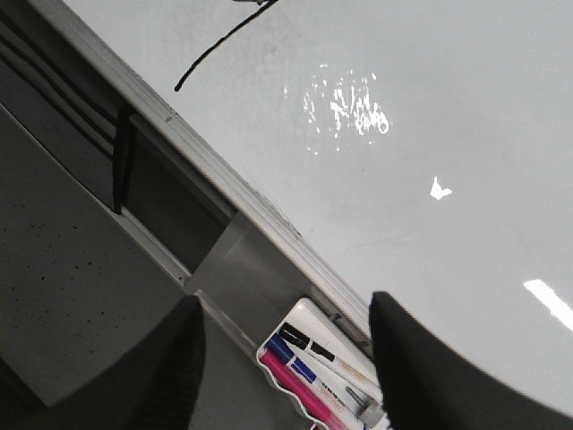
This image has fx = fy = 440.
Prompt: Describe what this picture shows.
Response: A tilted view from above shows a glossy white surface with a dark cable on it, and beside its edge a lower grey area where a white container holds markers, with two dark gripper fingers at the bottom.

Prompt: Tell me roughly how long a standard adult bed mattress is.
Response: A standard adult mattress is roughly 1.9 to 2 metres long.

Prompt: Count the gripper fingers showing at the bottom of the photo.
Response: Two

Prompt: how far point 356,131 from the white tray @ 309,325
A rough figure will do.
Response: 0.24m.

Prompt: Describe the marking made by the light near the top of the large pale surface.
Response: A cluster of bright, streaky white reflections

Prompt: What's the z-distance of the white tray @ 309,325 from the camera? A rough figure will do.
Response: 0.46m.

